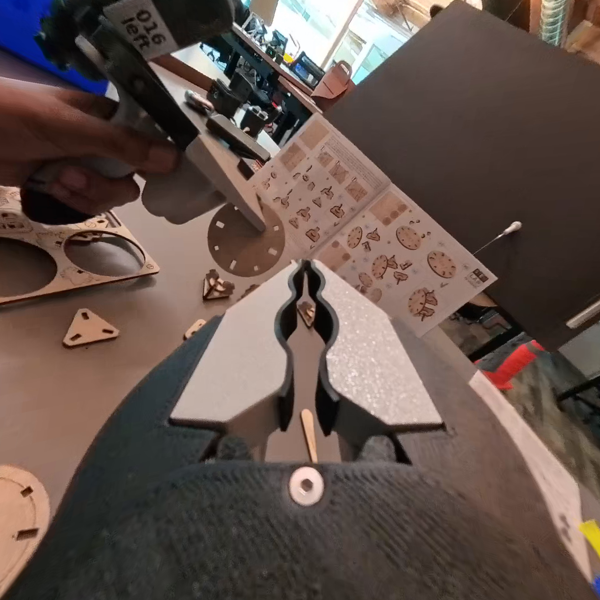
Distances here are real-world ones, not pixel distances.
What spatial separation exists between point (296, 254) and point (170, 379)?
0.361 metres

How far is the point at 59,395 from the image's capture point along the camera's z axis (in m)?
0.163

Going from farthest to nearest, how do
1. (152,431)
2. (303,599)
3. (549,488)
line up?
1. (549,488)
2. (152,431)
3. (303,599)

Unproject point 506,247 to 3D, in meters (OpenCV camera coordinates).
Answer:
(0.251, -0.064, 0.337)

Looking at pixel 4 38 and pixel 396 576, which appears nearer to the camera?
pixel 396 576

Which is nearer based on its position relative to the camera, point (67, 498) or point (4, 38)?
point (67, 498)

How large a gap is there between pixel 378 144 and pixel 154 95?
350 mm

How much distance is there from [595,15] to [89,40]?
5.873 metres

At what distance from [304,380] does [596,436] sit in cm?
492.3

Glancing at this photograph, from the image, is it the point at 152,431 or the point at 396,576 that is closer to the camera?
the point at 396,576

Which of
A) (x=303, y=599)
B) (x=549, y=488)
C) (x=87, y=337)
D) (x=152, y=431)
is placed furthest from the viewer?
(x=549, y=488)

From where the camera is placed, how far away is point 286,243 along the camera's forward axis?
432 millimetres

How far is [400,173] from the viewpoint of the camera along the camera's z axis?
0.397 m

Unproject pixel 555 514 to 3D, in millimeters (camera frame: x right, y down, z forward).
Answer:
(332, 276, 374)

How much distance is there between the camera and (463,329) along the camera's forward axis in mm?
2977

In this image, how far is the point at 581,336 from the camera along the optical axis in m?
4.817

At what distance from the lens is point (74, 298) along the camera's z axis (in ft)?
0.661

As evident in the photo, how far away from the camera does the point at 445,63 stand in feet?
1.314

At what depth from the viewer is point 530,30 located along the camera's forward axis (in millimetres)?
3150

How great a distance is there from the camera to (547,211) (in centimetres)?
32.6

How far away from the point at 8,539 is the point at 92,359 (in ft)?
0.281

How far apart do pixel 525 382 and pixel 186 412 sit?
161.06 inches

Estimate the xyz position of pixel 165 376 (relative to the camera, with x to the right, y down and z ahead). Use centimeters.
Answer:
(-3.5, 1.9, 7.6)
